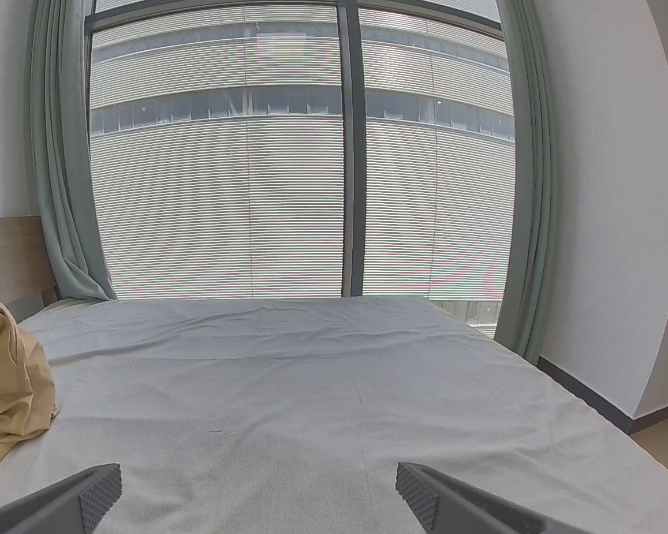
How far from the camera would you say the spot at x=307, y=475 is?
37.5 centimeters.
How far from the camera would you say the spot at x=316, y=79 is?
149.4 centimeters.
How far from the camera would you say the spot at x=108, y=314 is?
102.2 centimeters.
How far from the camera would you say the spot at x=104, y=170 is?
123.3 centimeters.
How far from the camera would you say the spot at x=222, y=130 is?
139.4 centimeters.
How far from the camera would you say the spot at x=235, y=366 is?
70.3 centimeters.
